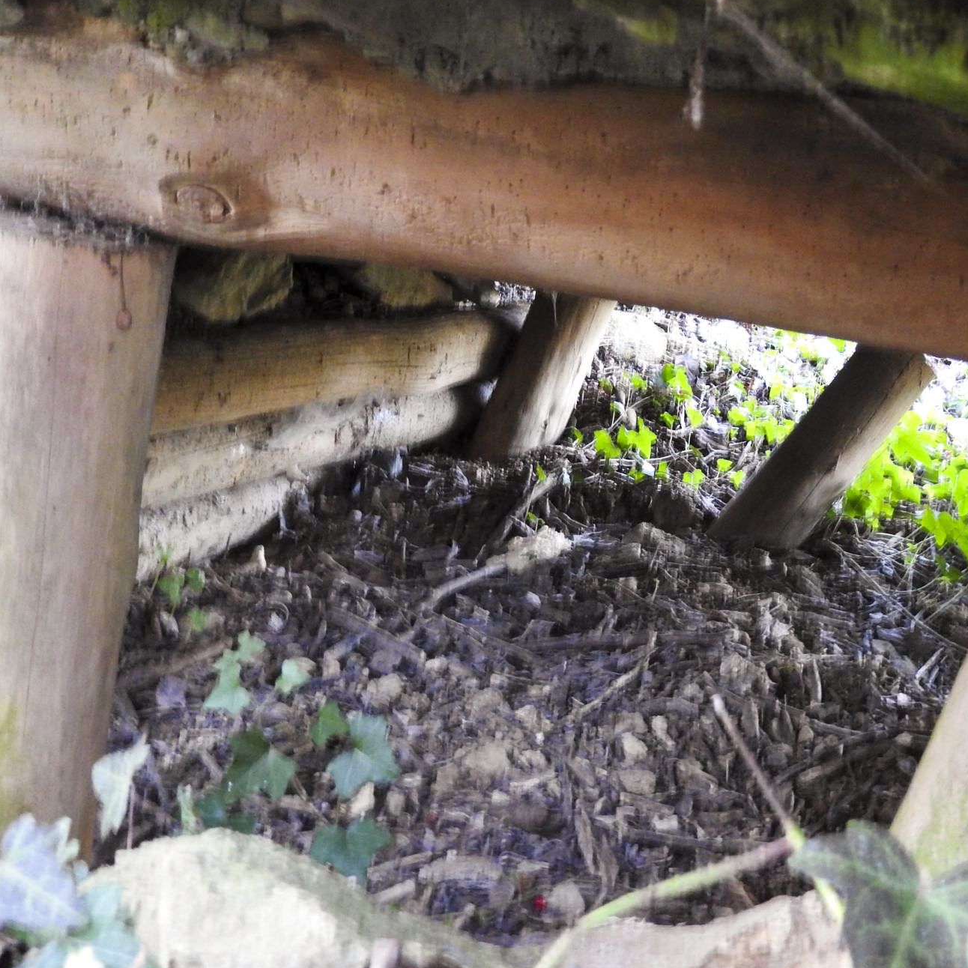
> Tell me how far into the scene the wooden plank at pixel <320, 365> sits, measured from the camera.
Looks like 151.1 cm.
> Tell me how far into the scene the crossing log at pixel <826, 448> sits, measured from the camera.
Looks like 166.5 cm.
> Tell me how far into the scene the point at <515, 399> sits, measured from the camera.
Looks like 182.6 cm.
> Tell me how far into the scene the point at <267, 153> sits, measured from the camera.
Looks like 104.3 cm.
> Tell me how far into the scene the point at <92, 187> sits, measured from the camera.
Looks like 107.2 cm.
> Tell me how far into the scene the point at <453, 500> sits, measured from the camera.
Looks like 170.4 cm.
